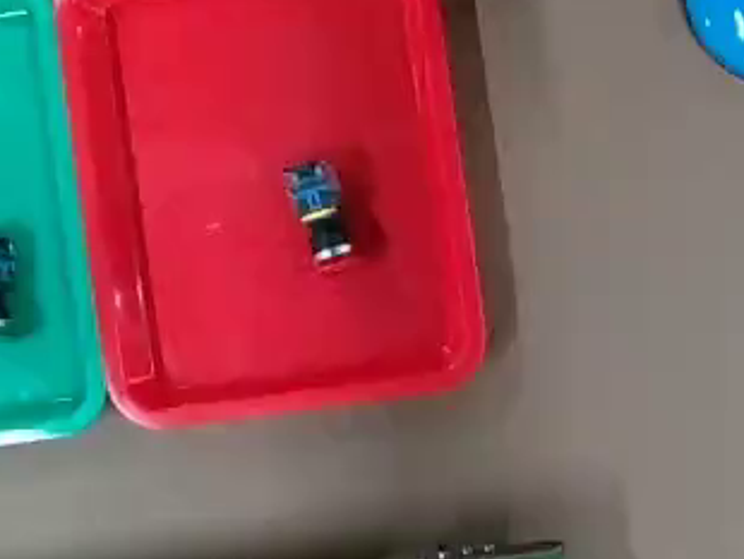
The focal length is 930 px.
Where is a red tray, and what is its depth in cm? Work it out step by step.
Position in the image: (238, 53)
Edges: (81, 192), (457, 139)
Span in the image = sqrt((457 - 81)^2 + (192 - 139)^2) = 380 px
Physical span ≈ 26.0 cm
Distance from the camera = focal length * physical span / span in the image = 930 * 26.0 / 380 = 63.6 cm
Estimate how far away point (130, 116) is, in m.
0.663
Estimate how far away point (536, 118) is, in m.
0.640
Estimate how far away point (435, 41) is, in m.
0.614
